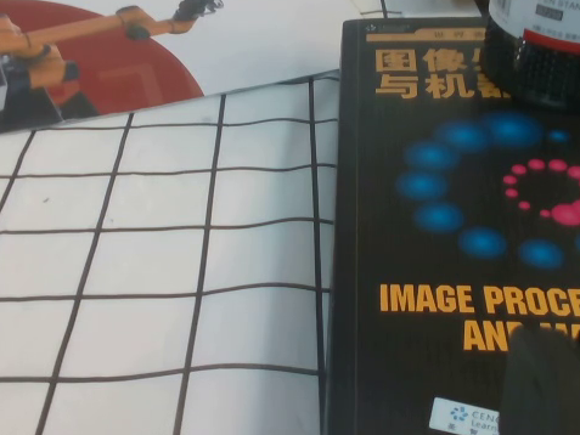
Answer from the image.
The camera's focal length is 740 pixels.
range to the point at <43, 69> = 17.2 inches
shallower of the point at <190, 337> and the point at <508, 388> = The point at <508, 388>
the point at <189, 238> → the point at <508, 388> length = 8.7 inches
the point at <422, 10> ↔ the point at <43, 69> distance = 9.3 inches
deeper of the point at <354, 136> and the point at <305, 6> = The point at <305, 6>
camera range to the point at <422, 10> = 18.6 inches
